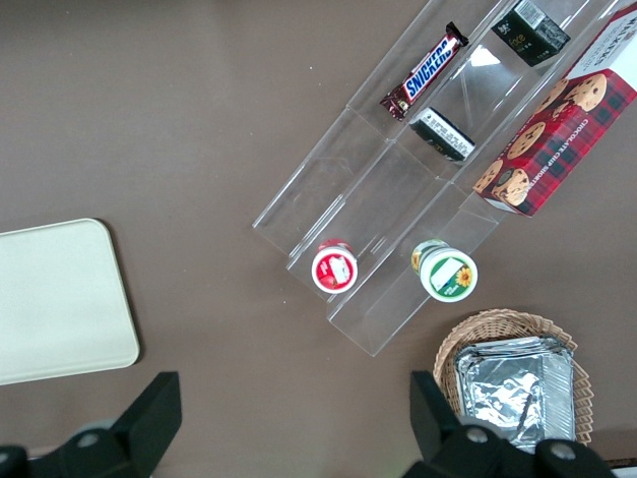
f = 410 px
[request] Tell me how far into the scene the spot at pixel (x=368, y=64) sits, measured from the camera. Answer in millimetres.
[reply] 580 millimeters
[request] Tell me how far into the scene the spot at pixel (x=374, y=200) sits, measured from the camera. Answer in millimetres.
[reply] 615 millimeters
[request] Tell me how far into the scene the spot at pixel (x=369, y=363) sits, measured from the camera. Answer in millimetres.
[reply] 666 millimeters
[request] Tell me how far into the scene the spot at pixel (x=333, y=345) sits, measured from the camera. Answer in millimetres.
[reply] 661 millimeters
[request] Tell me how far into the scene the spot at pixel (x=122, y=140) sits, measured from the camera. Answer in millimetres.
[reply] 616 millimeters
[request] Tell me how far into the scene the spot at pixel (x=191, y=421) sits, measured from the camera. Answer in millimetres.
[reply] 704 millimeters
